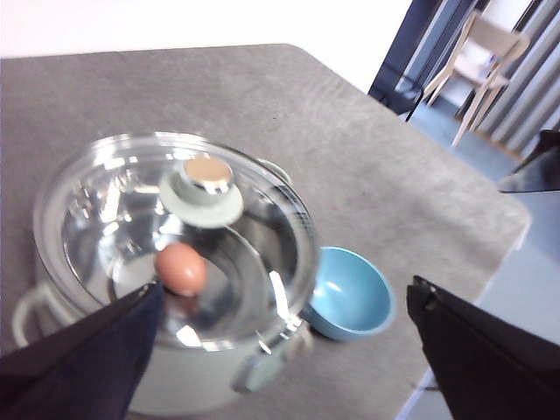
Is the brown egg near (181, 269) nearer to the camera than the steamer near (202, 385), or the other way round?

steamer

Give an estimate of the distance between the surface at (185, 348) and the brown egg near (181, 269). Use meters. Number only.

0.119

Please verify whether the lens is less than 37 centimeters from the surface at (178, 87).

No.

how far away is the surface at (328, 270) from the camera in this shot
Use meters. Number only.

0.511

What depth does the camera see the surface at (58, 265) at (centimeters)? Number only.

28.3

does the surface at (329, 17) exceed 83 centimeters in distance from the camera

Yes.

